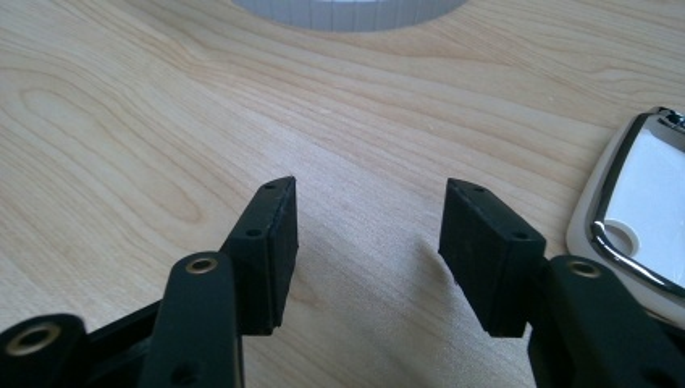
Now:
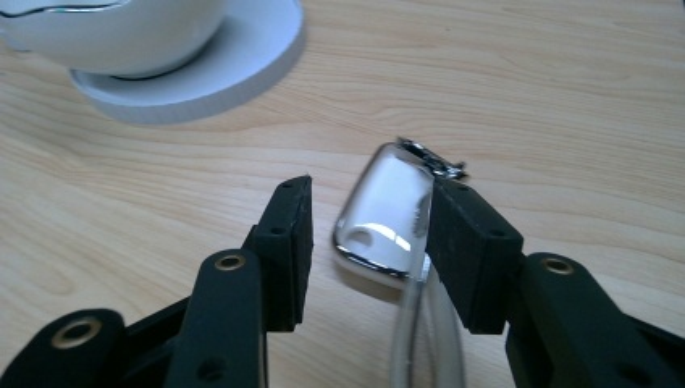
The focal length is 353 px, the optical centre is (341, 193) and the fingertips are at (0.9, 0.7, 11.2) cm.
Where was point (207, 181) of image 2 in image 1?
[375, 113]
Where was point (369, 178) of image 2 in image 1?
[625, 159]
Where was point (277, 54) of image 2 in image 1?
out of view
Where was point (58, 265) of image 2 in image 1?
[182, 182]
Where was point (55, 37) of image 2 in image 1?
out of view
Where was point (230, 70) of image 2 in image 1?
out of view
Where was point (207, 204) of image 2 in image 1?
[377, 142]
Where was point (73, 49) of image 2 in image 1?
out of view
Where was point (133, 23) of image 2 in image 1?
out of view
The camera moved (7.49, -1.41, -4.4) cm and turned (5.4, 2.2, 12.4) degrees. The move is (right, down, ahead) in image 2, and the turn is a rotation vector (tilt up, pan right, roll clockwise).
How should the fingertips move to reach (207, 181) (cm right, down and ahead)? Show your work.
In image 1: (375, 113)
Lens distortion: small
With the camera's turn undone = (375, 113) rotated by (-5.4, -2.2, -12.4) degrees = (347, 143)
Shift in x = 347 - 207 = 140 px
Pixels from centre = 347 - 341 = 6 px
Depth = (focal length * move right - pixels from centre * move ahead) / shift = (353 * 7.49 - 6 * (-4.4)) / 140 = (2643.97 - (-26.4)) / 140 = 2670.37 / 140 = 19.1 cm
Right of the camera = (x - centre x) * depth / focal length = (207 - 341) * 19.1 / 353 = -7.3 cm
Down from the camera = (y - centre y) * depth / focal length = (181 - 193) * 19.1 / 353 = -0.6 cm
From the fingertips = (right, down, depth) - fingertips = (-7.3, -0.6, 19.1) - (0.9, 0.7, 11.2) = (-8.2, -1.3, 7.9) cm
If I closed now, would that point be between the fingertips? no
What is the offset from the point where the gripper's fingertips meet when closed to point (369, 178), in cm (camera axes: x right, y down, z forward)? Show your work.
In image 1: (625, 159)
Lens distortion: small
With the camera's turn undone = (625, 159) rotated by (-5.4, -2.2, -12.4) degrees = (590, 136)
Shift in x = 590 - 369 = 221 px
Pixels from centre = 590 - 341 = 249 px
Depth = (focal length * move right - pixels from centre * move ahead) / shift = (353 * 7.49 - 249 * (-4.4)) / 221 = (2643.97 - (-1095.6)) / 221 = 3739.57 / 221 = 16.9 cm
Right of the camera = (x - centre x) * depth / focal length = (369 - 341) * 16.9 / 353 = 1.3 cm
Down from the camera = (y - centre y) * depth / focal length = (178 - 193) * 16.9 / 353 = -0.7 cm
From the fingertips = (right, down, depth) - fingertips = (1.3, -0.7, 16.9) - (0.9, 0.7, 11.2) = (0.4, -1.4, 5.7) cm
If I closed now, would that point be between the fingertips? no
